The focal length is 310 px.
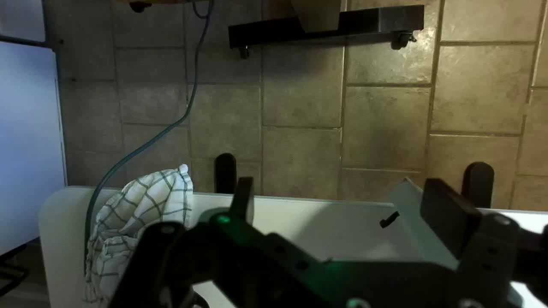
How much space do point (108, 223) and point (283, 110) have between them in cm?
80.7

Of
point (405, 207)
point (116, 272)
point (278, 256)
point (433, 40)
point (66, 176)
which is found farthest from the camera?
point (66, 176)

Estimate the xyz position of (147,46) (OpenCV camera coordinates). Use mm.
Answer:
(-527, -446, 1283)

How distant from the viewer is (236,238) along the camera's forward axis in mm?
103

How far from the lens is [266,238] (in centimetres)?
9.7

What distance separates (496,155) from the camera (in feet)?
3.73

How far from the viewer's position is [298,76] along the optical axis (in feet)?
3.93

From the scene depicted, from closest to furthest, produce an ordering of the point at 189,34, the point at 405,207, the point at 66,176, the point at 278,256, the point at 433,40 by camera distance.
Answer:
the point at 278,256
the point at 405,207
the point at 433,40
the point at 189,34
the point at 66,176

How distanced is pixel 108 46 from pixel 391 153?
1228 millimetres

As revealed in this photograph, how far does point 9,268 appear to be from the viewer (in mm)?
1531

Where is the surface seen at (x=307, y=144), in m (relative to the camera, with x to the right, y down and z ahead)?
(0.123, -0.042, 1.245)

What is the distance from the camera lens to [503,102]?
1.10 metres

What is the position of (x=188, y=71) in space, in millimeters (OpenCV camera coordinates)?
(-357, -341, 1275)

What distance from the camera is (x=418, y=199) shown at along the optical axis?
374 millimetres

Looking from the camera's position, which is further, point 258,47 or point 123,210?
point 258,47

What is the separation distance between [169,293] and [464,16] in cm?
128.5

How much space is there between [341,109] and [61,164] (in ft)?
4.16

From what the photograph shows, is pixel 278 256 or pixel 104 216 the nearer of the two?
pixel 278 256

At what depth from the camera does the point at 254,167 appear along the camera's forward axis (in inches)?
51.30

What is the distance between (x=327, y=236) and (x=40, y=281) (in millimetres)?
1673

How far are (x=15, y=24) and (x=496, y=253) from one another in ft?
5.28

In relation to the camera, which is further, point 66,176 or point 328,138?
point 66,176

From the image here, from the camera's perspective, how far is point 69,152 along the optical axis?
145.7 centimetres
